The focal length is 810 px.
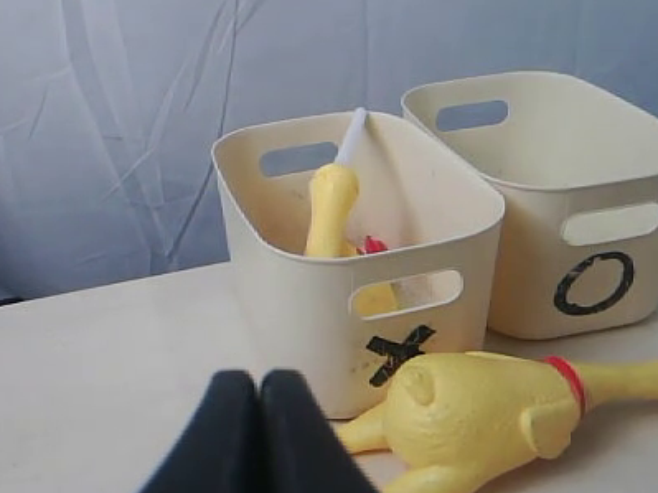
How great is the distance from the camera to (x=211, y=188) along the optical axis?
908 mm

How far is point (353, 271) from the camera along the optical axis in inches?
20.25

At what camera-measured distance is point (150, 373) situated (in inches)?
25.37

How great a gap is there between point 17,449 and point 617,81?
787 mm

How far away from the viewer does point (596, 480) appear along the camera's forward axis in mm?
552

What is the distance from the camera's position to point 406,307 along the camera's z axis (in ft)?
1.999

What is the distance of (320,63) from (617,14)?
0.353 meters

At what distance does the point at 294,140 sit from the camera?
2.389ft

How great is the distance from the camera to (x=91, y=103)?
0.818m

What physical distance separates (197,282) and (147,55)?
0.788 feet

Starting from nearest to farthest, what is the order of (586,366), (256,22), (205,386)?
(586,366) → (205,386) → (256,22)

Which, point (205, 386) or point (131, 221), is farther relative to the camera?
point (131, 221)

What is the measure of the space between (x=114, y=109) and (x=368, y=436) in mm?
454

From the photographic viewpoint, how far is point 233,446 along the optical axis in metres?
0.093

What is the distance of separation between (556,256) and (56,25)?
50.6 cm

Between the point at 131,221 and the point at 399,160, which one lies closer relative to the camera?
the point at 399,160

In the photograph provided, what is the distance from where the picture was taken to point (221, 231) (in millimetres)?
942

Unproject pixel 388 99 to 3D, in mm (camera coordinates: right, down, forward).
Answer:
(66, -165, 917)

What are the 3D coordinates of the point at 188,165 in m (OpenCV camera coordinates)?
(-0.155, -0.089, 0.886)

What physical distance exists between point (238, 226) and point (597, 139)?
1.208 feet

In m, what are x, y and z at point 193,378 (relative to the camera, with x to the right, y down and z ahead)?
(-0.107, 0.104, 0.638)

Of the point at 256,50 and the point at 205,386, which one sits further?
the point at 256,50

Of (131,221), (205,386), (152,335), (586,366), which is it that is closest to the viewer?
(586,366)
